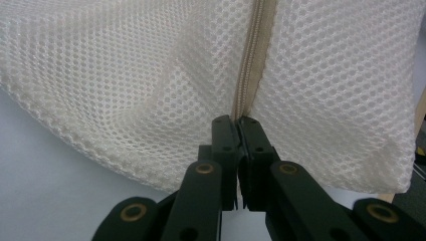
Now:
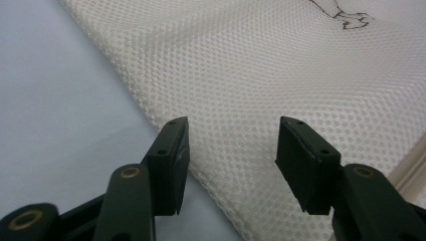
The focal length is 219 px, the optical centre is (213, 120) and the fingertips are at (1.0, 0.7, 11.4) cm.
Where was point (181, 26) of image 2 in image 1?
[70, 19]
